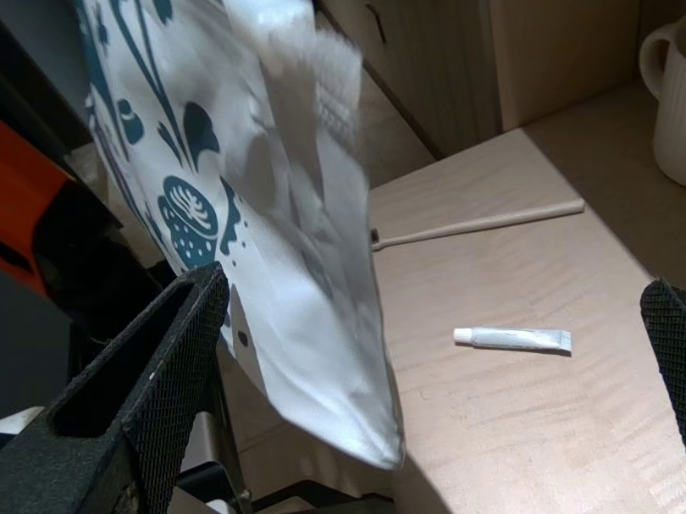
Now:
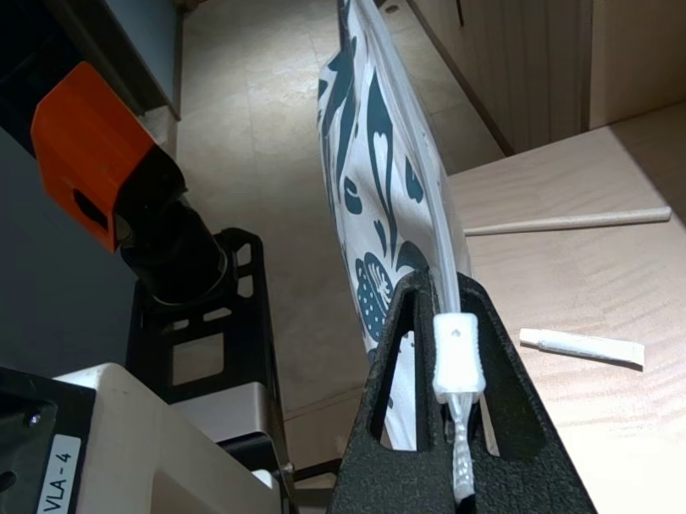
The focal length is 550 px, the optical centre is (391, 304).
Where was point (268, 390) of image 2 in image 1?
[217, 419]
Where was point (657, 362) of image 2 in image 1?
[584, 347]
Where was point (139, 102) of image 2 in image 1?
[63, 141]
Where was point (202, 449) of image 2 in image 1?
hidden
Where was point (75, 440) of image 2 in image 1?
hidden
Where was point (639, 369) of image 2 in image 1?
[568, 355]
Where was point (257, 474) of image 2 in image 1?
[212, 505]
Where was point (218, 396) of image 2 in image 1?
hidden
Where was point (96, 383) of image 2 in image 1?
[22, 428]
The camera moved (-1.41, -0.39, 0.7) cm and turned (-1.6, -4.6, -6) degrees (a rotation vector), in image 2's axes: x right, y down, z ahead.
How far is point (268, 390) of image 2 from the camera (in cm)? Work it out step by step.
Match in image 1: (217, 419)
Lens distortion: small
Corrected for the turn = (217, 419) rotated by (1.6, 4.6, 6) degrees = (255, 385)
Disparity in x = 255 − 268 = -13 px
Pixels from centre = 255 − 391 = -136 px
Depth = (focal length × move right − pixels from centre × move ahead) / disparity = (550 × (-1.41) − (-136) × 0.7) / (-13) = (-775.5 − (-95.2)) / (-13) = -680.3 / (-13) = 52.3 cm
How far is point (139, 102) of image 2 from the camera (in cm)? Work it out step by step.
Match in image 1: (63, 141)
Lens distortion: small
Corrected for the turn = (63, 141) rotated by (1.6, 4.6, 6) degrees = (136, 101)
Disparity in x = 136 − 139 = -3 px, too small to triangulate
Estimated depth ≈ 209.1 cm
